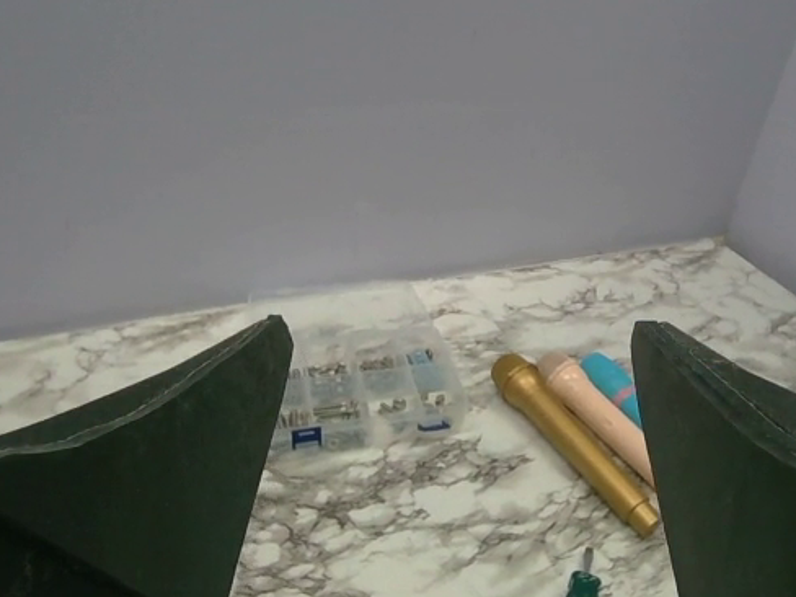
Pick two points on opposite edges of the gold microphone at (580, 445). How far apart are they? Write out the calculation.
True size: about 22.9 cm
Opposite edges: (497, 360), (656, 523)
Size in pixels = sqrt((656 - 497)^2 + (523 - 360)^2) = 228 px
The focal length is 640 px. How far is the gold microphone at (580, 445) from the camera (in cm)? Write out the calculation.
Distance from the camera = focal length * true size / size in pixels = 640 * 22.9 / 228 = 64.3 cm
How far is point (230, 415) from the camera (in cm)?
11.5
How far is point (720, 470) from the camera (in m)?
0.097
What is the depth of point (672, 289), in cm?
95.0
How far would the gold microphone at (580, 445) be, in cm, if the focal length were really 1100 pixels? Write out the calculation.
Distance from the camera = focal length * true size / size in pixels = 1100 * 22.9 / 228 = 110.5 cm
